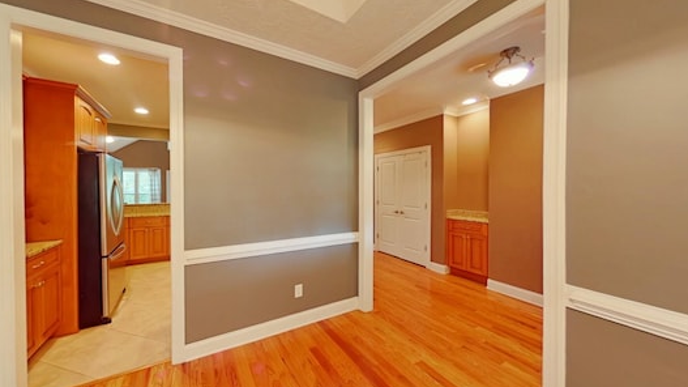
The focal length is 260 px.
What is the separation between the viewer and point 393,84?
2.48 metres

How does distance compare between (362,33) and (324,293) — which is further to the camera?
(324,293)

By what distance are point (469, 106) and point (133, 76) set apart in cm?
464

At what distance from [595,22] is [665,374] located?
58.5 inches

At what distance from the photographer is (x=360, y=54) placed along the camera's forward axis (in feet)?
8.28

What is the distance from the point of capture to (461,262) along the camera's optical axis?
13.8 ft

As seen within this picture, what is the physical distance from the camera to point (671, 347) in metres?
1.14

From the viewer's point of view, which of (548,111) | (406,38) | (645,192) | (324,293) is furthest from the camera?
(324,293)

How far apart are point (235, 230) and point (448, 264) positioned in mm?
3481

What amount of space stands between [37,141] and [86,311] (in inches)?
64.1

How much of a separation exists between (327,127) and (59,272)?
2.80m

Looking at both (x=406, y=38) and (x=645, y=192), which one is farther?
(x=406, y=38)

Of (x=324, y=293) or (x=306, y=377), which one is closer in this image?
(x=306, y=377)

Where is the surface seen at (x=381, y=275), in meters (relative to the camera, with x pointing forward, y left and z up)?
(4.19, -0.55, -1.28)

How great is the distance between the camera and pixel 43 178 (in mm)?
2037

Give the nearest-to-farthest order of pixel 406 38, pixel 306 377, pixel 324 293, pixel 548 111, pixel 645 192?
1. pixel 645 192
2. pixel 548 111
3. pixel 306 377
4. pixel 406 38
5. pixel 324 293

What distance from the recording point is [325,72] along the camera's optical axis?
267 centimetres

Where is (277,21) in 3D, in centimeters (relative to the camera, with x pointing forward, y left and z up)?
(197, 53, 133)

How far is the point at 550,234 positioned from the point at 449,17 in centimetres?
156

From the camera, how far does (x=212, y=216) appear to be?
2.06m

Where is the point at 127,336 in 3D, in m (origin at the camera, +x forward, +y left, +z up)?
(2.23, 2.00, -1.31)

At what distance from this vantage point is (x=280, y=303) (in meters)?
2.43

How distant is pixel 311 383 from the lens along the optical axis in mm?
1822
